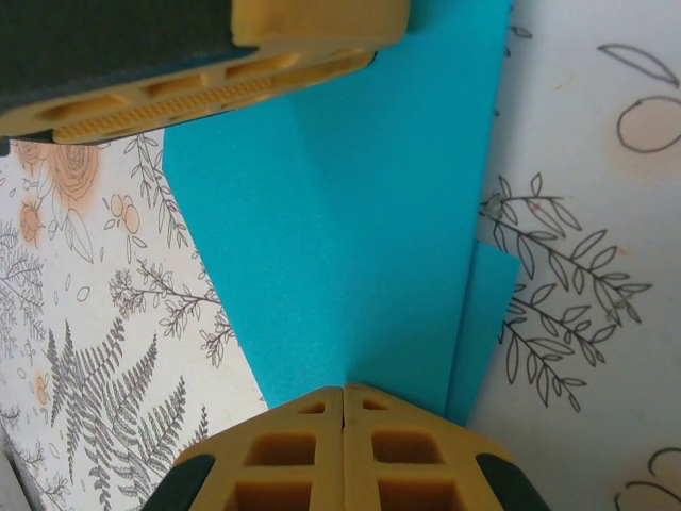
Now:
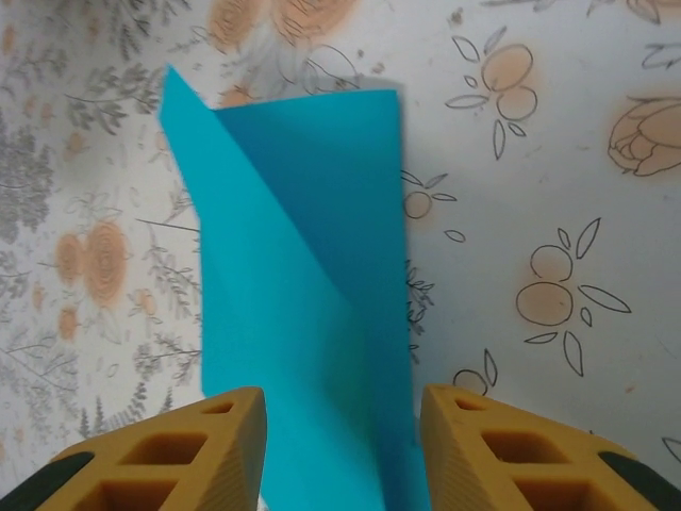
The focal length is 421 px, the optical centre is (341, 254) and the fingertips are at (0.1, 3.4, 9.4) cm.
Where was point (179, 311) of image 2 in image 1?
[172, 236]
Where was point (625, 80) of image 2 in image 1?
out of view
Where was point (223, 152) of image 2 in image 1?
out of view
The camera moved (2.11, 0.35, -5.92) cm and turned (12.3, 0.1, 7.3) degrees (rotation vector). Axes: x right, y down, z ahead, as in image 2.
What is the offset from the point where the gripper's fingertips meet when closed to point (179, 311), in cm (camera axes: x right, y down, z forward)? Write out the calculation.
In image 1: (172, 236)
Lens distortion: small
Without the rotation = (172, 236) rotated by (-12.3, -0.1, -7.3) degrees = (173, 349)
Shift in y = 349 - 311 = 38 px
Pixels from centre = 349 - 254 = 95 px
Depth = (focal length · move down - pixels from centre · move ahead) / shift = (421 · 0.35 - 95 · (-5.92)) / 38 = (147.35 - (-562.4)) / 38 = 709.75 / 38 = 18.7 cm
Right of the camera = (x - centre x) · depth / focal length = (179 - 341) · 18.7 / 421 = -7.2 cm
Down from the camera = (y - centre y) · depth / focal length = (311 - 254) · 18.7 / 421 = 2.5 cm
Offset = (right, down, depth) - fingertips = (-7.2, 2.5, 18.7) - (0.1, 3.4, 9.4) = (-7.3, -0.9, 9.3) cm
Would closing now pinch that exact spot? no
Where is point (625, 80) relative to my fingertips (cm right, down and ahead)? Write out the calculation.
In image 1: out of view, so can't triangulate
Estimated depth ≈ 9.4 cm
Right of the camera = (x - centre x) · depth / focal length = (625 - 341) · 9.4 / 421 = 6.3 cm
Down from the camera = (y - centre y) · depth / focal length = (80 - 254) · 9.4 / 421 = -3.9 cm
Offset = (right, down, depth) - fingertips = (6.3, -3.9, 9.4) - (0.1, 3.4, 9.4) = (6.2, -7.3, 0.0) cm
Would closing now pinch that exact spot? no
